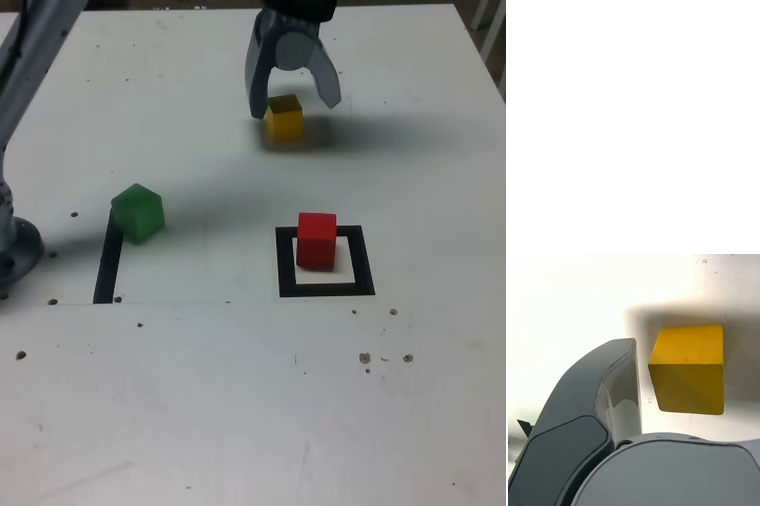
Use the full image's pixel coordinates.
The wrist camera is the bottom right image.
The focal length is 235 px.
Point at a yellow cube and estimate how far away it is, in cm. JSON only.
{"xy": [688, 369], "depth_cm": 11.9}
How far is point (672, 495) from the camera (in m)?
0.049
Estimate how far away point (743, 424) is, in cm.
19.8
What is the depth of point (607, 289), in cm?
15.4
